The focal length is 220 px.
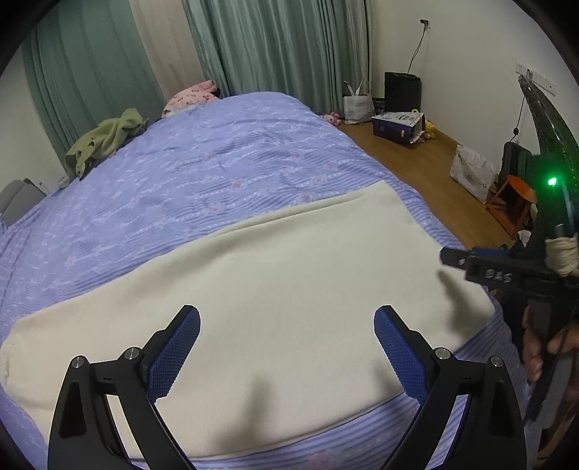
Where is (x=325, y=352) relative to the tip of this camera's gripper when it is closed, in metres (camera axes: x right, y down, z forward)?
(0.033, 0.060, 0.048)

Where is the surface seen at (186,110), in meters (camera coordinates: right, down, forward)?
(-0.588, -0.792, 1.028)

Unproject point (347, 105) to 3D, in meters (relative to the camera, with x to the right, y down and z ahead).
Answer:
(0.553, -1.301, 1.717)

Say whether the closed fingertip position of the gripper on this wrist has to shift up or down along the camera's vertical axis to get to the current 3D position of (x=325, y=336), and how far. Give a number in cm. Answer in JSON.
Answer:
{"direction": "down", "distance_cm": 4.7}

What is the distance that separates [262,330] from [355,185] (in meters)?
0.26

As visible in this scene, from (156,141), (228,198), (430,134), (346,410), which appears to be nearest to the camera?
(346,410)

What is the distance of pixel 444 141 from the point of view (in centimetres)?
145.3

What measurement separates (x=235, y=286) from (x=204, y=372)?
97 millimetres

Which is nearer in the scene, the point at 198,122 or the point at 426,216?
the point at 426,216

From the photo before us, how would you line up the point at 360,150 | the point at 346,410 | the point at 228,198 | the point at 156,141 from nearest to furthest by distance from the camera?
the point at 346,410, the point at 228,198, the point at 360,150, the point at 156,141

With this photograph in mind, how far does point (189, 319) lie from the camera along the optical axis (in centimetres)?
9.9

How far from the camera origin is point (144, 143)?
68.9 cm

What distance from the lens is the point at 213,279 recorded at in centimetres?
24.1

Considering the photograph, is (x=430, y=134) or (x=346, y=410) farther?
(x=430, y=134)

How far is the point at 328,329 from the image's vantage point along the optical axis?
193mm

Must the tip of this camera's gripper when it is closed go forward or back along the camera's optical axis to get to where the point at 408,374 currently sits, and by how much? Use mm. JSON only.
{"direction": "back", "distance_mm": 63}

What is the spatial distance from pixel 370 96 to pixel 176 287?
2.24 m

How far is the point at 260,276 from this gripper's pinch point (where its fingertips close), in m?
0.11

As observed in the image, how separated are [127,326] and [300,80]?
2.09 m

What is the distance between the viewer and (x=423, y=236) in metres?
0.25

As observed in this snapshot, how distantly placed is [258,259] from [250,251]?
15mm

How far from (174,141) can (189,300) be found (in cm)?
61.3

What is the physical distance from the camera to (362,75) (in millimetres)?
1586

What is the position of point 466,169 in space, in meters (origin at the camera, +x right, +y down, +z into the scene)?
(1.114, -0.476, 0.989)

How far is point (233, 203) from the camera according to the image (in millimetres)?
331

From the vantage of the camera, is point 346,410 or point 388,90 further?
point 388,90

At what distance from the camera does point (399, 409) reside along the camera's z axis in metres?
0.13
